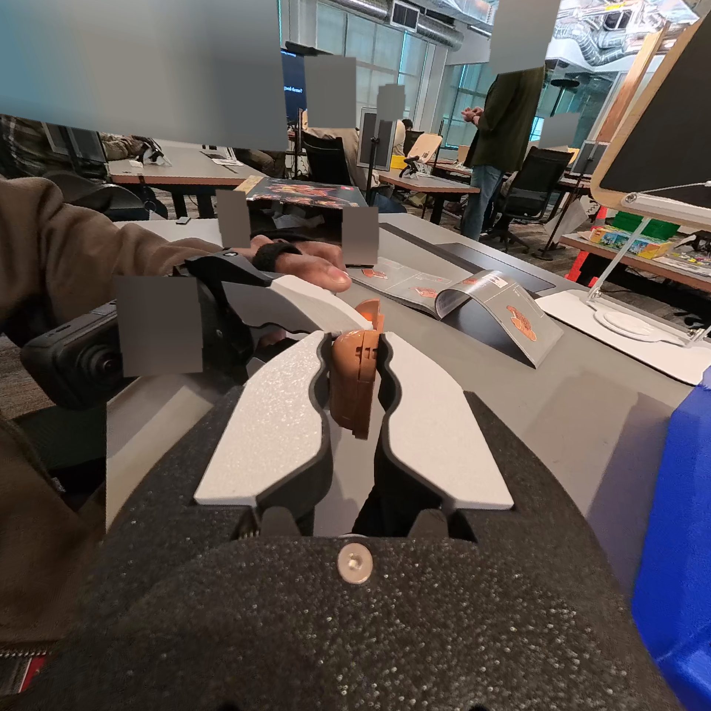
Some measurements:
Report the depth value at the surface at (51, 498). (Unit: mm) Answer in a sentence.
It's about 191 millimetres away.

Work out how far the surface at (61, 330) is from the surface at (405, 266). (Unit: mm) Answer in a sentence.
My estimate is 498 millimetres.

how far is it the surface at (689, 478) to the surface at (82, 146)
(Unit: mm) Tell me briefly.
About 1863 millimetres apart.

